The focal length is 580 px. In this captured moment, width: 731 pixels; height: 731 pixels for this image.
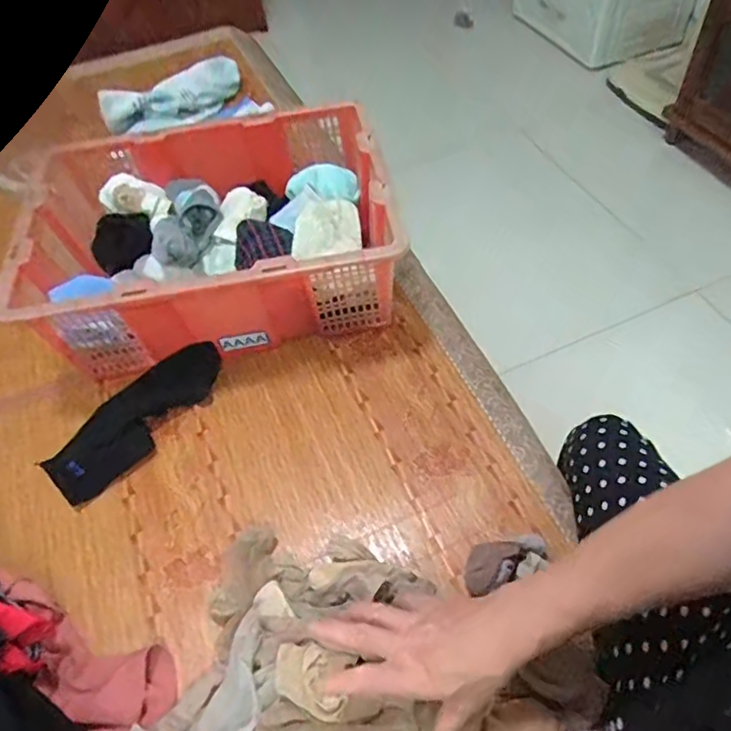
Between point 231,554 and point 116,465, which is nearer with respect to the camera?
point 231,554

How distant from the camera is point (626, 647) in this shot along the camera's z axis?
48.1 cm

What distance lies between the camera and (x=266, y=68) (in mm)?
1229

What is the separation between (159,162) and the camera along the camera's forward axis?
2.912 ft

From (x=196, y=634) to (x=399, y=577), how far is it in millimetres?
213

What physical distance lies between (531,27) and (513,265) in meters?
0.896

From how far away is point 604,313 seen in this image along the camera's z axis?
1409 millimetres

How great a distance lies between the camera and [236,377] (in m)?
0.774

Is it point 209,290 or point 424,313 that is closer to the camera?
point 209,290

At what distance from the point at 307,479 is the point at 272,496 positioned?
44 mm

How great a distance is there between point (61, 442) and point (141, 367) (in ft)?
0.423

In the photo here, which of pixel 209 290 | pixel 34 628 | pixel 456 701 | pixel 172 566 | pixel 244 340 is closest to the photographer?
pixel 456 701

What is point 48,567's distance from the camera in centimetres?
64.0

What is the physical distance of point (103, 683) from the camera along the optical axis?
555 millimetres

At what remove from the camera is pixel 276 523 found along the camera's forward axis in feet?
2.120

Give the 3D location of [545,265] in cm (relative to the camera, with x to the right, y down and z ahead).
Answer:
(45.0, -24.9, 141.9)

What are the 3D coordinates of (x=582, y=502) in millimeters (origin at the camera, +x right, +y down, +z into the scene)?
(233, 147, 596)

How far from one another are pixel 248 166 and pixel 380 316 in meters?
0.344

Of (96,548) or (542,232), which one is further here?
(542,232)

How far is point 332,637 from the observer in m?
0.469

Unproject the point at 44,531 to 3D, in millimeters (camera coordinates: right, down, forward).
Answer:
(-358, 186, 663)

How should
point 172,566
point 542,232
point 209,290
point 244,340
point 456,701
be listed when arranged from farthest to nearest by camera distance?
point 542,232 > point 244,340 > point 209,290 > point 172,566 > point 456,701

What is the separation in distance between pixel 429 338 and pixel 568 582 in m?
0.432
